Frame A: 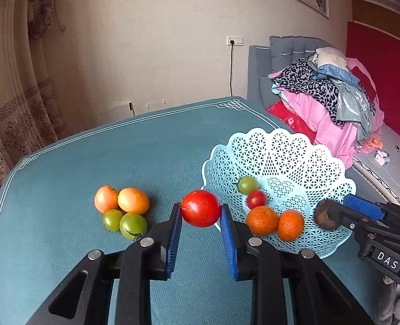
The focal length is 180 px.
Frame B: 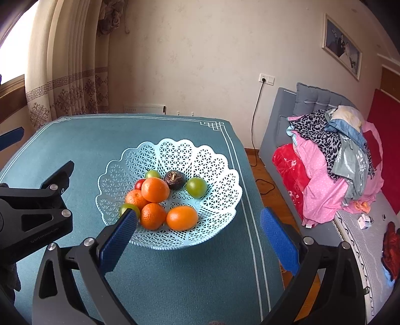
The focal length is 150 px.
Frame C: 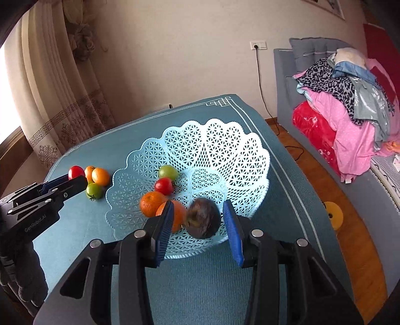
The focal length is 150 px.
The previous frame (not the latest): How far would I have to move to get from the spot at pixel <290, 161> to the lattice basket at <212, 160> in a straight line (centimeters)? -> 121.8 cm
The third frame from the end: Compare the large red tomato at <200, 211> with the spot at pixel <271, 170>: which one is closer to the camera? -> the large red tomato at <200, 211>
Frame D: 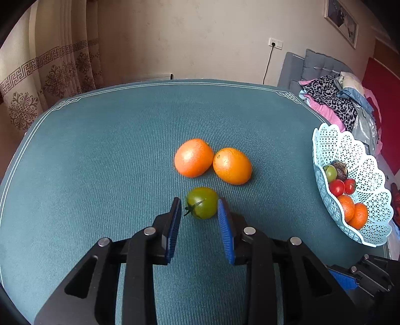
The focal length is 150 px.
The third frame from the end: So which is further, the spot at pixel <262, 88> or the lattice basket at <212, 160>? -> the spot at pixel <262, 88>
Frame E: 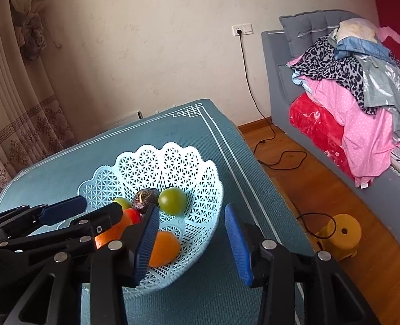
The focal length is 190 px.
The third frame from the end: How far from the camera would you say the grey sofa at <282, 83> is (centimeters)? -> 118.9 cm
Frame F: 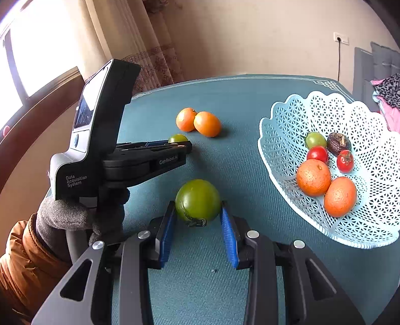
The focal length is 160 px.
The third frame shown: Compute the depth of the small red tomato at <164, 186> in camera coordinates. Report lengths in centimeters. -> 20.9 cm
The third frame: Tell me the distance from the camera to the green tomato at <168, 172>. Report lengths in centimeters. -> 23.1 cm
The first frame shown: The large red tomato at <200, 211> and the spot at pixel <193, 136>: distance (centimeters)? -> 27.5 cm
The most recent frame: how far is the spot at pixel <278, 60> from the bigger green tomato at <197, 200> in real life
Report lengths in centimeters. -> 141.5 cm
